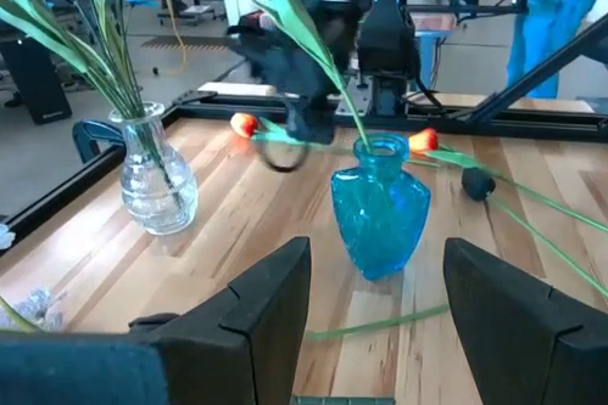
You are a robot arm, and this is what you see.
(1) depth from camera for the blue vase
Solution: Judging by eye, the blue vase is 32.4 cm from the camera.
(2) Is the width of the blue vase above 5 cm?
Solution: Yes
